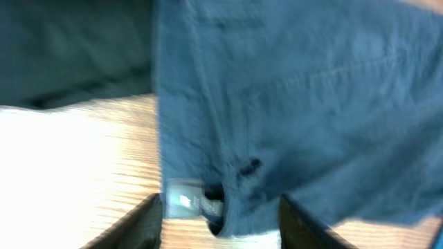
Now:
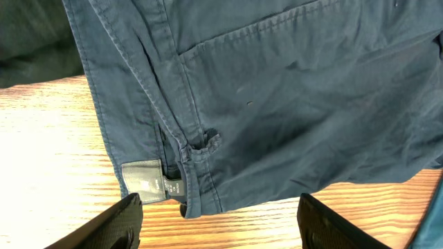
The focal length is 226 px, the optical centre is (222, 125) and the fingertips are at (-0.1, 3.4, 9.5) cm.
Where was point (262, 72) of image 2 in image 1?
[304, 114]
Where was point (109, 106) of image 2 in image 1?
[171, 128]
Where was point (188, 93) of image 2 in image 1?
[245, 125]
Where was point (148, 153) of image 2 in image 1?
[193, 173]
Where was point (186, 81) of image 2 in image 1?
[246, 115]
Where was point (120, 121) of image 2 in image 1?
[177, 141]
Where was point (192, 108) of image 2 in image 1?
[246, 138]
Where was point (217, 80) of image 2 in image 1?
[268, 117]
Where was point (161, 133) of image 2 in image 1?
[209, 157]
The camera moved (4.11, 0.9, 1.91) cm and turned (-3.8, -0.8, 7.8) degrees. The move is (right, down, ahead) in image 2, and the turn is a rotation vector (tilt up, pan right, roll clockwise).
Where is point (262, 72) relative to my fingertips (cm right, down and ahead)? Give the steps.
In image 1: (304, 114)
Lens distortion: small
With the camera's turn undone = (304, 114) rotated by (3.8, 0.8, -7.8) degrees = (305, 87)
Parallax in x = 305 - 262 = 43 px
Pixels from centre = 305 - 222 = 83 px
Depth = (focal length * move right - pixels from centre * move ahead) / parallax = (226 * 4.11 - 83 * 1.91) / 43 = (928.86 - 158.53) / 43 = 770.33 / 43 = 17.9 cm
Right of the camera = (x - centre x) * depth / focal length = (262 - 222) * 17.9 / 226 = 3.2 cm
Down from the camera = (y - centre y) * depth / focal length = (72 - 125) * 17.9 / 226 = -4.2 cm
Offset = (right, down, depth) - fingertips = (3.2, -4.2, 17.9) - (-0.1, 3.4, 9.5) = (3.3, -7.6, 8.4) cm
Is that point where the fingertips would close? no
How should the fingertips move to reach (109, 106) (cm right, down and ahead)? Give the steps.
In image 1: (171, 128)
Lens distortion: small
With the camera's turn undone = (171, 128) rotated by (3.8, 0.8, -7.8) degrees = (174, 120)
Parallax in x = 174 - 109 = 65 px
Pixels from centre = 174 - 222 = -48 px
Depth = (focal length * move right - pixels from centre * move ahead) / parallax = (226 * 4.11 - (-48) * 1.91) / 65 = (928.86 - (-91.68)) / 65 = 1020.54 / 65 = 15.7 cm
Right of the camera = (x - centre x) * depth / focal length = (109 - 222) * 15.7 / 226 = -7.8 cm
Down from the camera = (y - centre y) * depth / focal length = (106 - 125) * 15.7 / 226 = -1.3 cm
Offset = (right, down, depth) - fingertips = (-7.8, -1.3, 15.7) - (-0.1, 3.4, 9.5) = (-7.7, -4.7, 6.2) cm
Is that point where the fingertips would close? no
